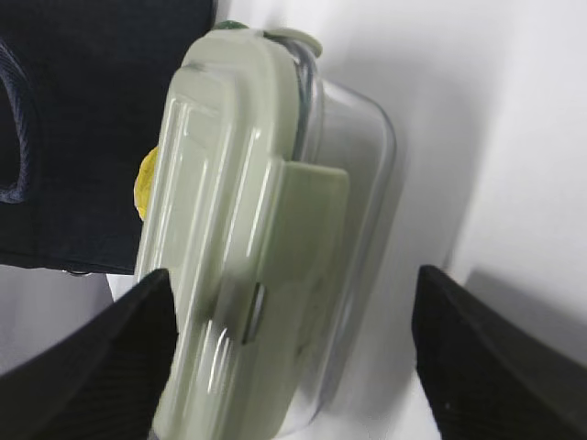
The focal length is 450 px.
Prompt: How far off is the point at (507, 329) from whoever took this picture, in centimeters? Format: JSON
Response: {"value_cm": 8.6}

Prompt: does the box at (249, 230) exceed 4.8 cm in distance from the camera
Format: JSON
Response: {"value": true}

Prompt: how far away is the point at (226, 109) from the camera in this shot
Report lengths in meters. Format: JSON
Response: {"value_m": 0.126}

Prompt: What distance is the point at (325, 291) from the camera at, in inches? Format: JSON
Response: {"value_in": 5.4}

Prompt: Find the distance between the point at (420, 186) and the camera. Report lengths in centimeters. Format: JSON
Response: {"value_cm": 13.9}

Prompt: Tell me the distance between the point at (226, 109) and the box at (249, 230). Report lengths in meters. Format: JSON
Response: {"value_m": 0.035}

